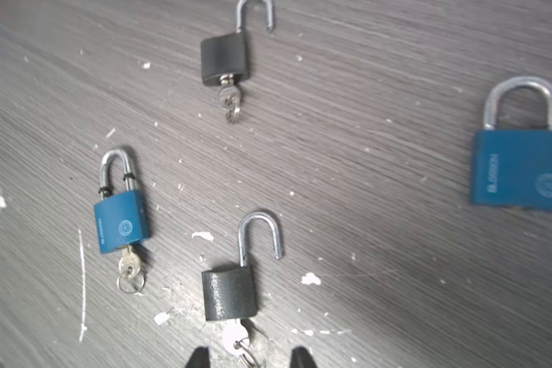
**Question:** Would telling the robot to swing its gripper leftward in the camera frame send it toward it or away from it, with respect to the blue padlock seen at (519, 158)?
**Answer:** Away from it.

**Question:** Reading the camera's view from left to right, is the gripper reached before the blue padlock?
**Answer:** Yes.

